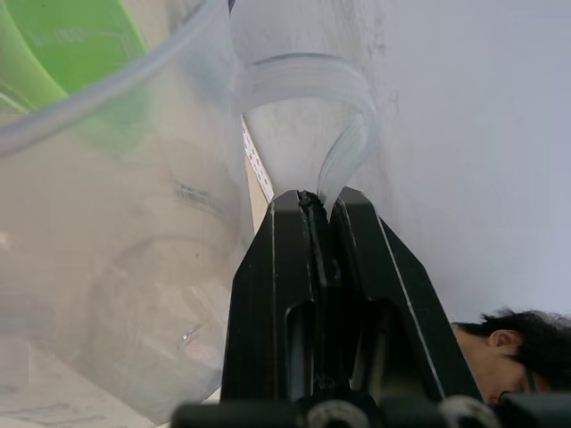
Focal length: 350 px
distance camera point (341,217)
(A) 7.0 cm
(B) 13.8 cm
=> A
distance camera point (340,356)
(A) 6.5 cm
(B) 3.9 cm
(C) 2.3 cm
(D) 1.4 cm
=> A
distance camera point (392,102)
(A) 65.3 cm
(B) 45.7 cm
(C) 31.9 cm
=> A
